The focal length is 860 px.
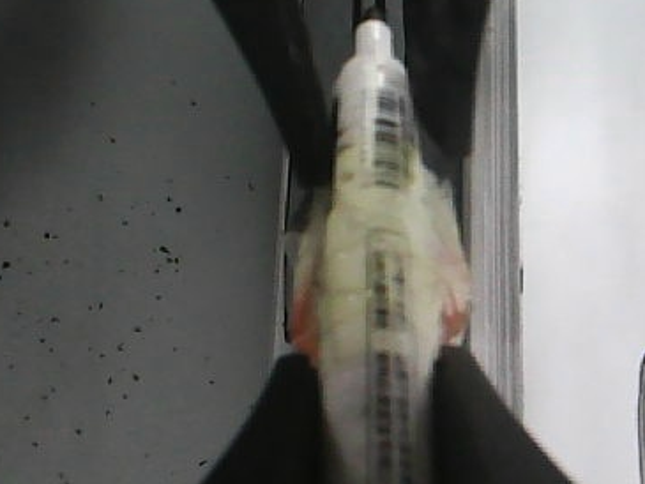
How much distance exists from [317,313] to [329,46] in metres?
0.509

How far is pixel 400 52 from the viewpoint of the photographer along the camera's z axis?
0.460ft

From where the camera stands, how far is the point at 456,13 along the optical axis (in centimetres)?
11.1

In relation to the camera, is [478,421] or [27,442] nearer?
[478,421]

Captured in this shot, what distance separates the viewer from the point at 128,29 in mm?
1144

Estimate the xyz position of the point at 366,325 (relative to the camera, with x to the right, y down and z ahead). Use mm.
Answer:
(5, 10, 108)

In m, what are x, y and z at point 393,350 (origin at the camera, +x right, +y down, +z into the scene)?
(0.009, 0.013, 0.105)

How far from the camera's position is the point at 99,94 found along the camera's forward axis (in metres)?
1.118

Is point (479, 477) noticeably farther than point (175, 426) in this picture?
No

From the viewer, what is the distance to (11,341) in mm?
1036

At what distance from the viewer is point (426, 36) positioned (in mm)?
114

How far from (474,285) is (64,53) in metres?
0.933

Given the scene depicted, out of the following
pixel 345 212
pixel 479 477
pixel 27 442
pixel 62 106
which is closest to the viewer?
pixel 479 477

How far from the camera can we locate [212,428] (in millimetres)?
1080

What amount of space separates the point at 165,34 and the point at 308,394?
3.664 ft

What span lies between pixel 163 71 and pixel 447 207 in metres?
1.066

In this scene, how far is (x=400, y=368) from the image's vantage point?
0.104m

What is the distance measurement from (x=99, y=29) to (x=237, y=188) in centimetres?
27.2

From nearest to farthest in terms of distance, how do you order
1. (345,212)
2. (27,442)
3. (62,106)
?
(345,212) < (27,442) < (62,106)

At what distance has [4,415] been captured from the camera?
1.016 m

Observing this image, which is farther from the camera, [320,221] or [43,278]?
[43,278]

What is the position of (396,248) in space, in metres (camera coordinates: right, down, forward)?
(0.010, 0.001, 0.116)
